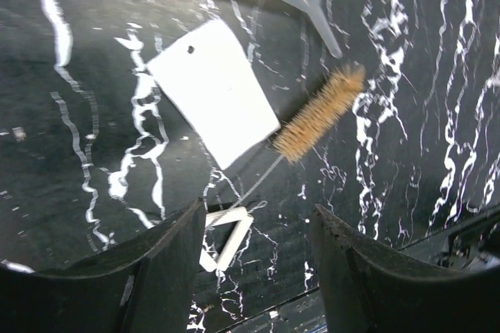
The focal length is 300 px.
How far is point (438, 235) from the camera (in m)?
0.43
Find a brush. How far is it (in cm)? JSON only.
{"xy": [317, 117], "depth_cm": 24.2}
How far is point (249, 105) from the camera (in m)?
0.23
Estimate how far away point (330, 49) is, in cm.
24.2
